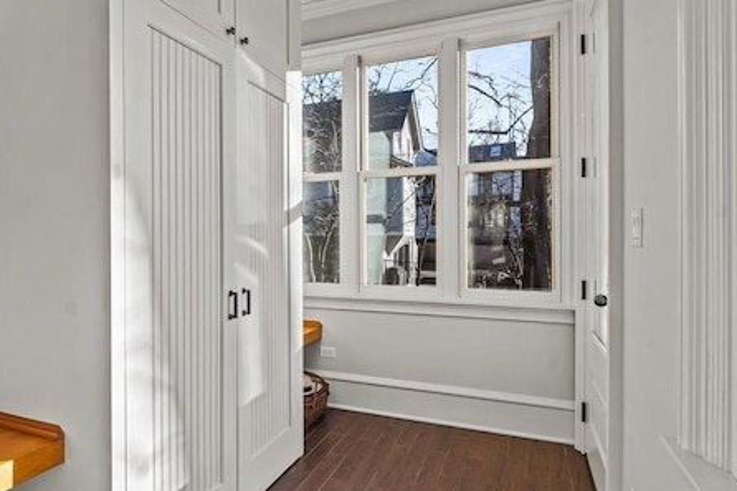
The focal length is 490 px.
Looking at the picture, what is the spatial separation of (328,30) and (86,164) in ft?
8.51

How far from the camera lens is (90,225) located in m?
1.48

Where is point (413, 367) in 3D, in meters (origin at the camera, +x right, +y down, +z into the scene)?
(0.30, 0.84, 3.38)

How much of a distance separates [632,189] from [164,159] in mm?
1645

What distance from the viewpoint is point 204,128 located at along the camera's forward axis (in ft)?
6.21

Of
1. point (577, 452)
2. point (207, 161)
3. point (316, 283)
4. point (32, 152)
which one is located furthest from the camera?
point (316, 283)

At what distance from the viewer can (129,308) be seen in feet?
4.97

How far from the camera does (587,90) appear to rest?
2.77 metres

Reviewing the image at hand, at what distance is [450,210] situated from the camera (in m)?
3.35

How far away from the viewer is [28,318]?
1577 millimetres

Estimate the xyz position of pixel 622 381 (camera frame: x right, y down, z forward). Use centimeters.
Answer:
(93, 50, 191)

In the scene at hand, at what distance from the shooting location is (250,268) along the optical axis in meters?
2.25

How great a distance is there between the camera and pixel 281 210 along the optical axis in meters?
2.55

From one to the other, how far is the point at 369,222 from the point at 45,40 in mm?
2376

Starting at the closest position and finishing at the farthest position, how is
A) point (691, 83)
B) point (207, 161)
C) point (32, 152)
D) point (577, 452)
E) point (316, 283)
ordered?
point (691, 83) → point (32, 152) → point (207, 161) → point (577, 452) → point (316, 283)

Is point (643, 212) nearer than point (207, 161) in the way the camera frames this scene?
Yes

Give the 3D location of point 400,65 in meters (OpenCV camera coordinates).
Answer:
(0.21, -1.29, 3.51)

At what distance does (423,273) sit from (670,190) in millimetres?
2180

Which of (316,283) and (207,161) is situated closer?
(207,161)

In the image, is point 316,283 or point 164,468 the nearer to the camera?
point 164,468

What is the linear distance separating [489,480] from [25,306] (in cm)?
229

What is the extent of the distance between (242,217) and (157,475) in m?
1.08

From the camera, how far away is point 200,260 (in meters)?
1.87
